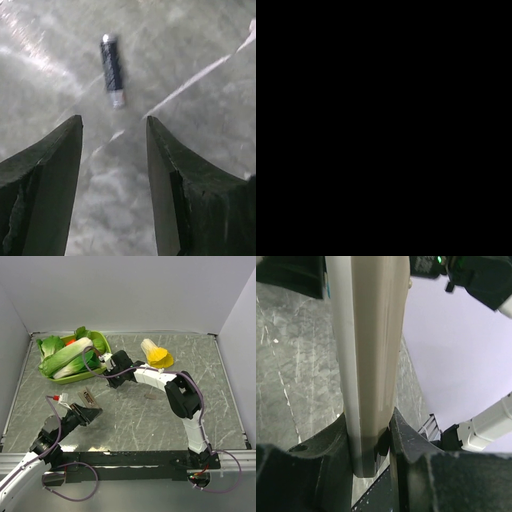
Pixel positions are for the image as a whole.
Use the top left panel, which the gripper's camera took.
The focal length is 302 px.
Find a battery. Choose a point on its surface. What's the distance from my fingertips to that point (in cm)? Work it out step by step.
Where the fingertips would meet: at (112, 123), depth: about 14.9 cm
Battery: at (112, 70), depth: about 17.9 cm
Forward = object depth - fingertip depth = 17.9 - 14.9 = 3.0 cm
Right of the fingertips: about -0.1 cm
Down from the fingertips: about -2.8 cm
Straight-line distance = sqrt(forward^2 + right^2 + down^2) = sqrt(3.0^2 + (-0.1)^2 + (-2.8)^2) = 4.1 cm
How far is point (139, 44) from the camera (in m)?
0.18
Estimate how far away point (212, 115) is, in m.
0.18
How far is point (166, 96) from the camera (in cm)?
18.2
